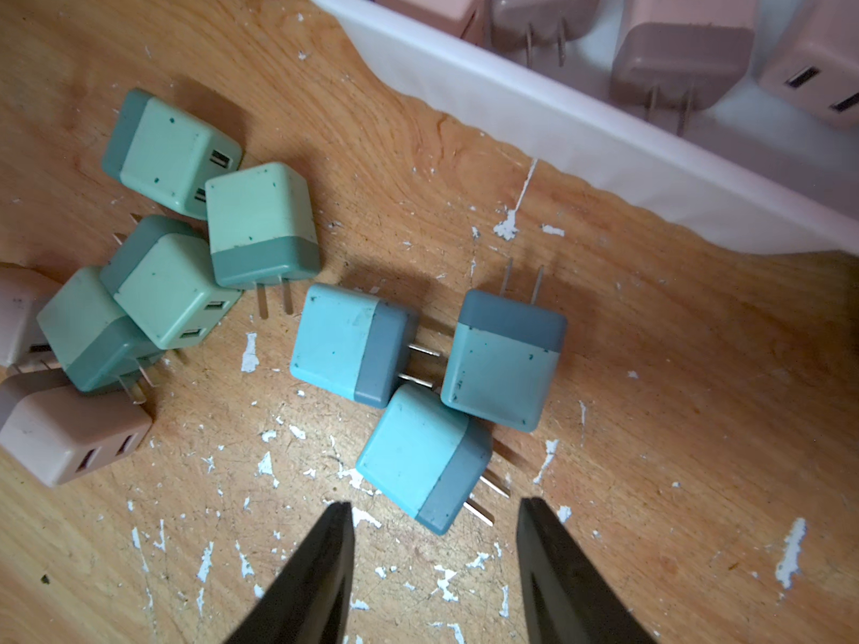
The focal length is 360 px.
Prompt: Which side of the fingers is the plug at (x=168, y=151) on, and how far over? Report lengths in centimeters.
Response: 12.1 cm left to line up with the plug at (x=168, y=151).

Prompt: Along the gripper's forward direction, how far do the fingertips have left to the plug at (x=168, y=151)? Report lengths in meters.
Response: Around 0.112 m forward.

